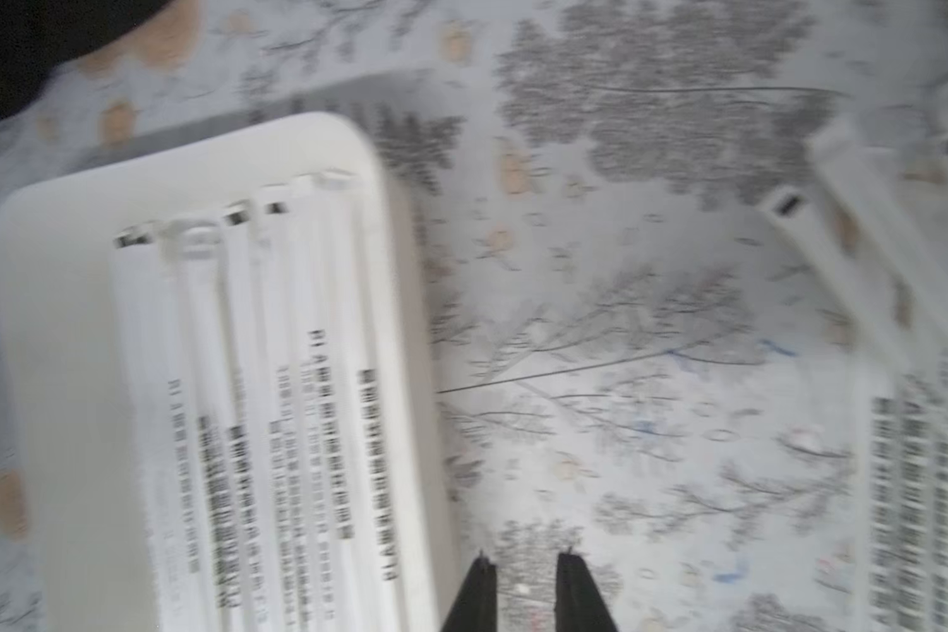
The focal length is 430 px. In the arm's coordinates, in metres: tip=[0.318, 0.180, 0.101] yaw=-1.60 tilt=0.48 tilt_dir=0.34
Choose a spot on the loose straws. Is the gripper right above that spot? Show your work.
Loose straws: pixel (909, 482)
Going straight down, the gripper lands at: (566, 460)
Gap right in the image ~ 0.127 m
Gap up in the image ~ 0.001 m
Image right, in the arm's axes = (cos(yaw), sin(yaw)) = (cos(-1.60), sin(-1.60)) = (-0.029, -1.000)
Image up, in the arm's axes = (-sin(yaw), cos(yaw)) = (1.000, -0.029)
Move = gap right * image right + gap up * image up = 0.127 * (-0.029, -1.000) + 0.001 * (1.000, -0.029) = (-0.003, -0.127) m
Goal = tip + move = (0.318, 0.180) + (-0.003, -0.127) = (0.315, 0.053) m
Distance to move = sqrt((-0.003)**2 + (-0.127)**2) = 0.127 m
Lined up (within 0.02 m)? 0.127 >= 0.02, so no
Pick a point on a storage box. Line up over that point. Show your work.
Storage box: pixel (352, 134)
Going straight down, the gripper lands at: (566, 460)
Gap right in the image ~ -0.072 m
Gap up in the image ~ 0.117 m
Image right, in the arm's axes = (cos(yaw), sin(yaw)) = (cos(-1.60), sin(-1.60)) = (-0.029, -1.000)
Image up, in the arm's axes = (-sin(yaw), cos(yaw)) = (1.000, -0.029)
Move = gap right * image right + gap up * image up = -0.072 * (-0.029, -1.000) + 0.117 * (1.000, -0.029) = (0.119, 0.069) m
Goal = tip + move = (0.318, 0.180) + (0.119, 0.069) = (0.437, 0.249) m
Distance to move = sqrt(0.119**2 + 0.069**2) = 0.138 m
Lined up before moving (within 0.02 m)? 0.138 >= 0.02, so no
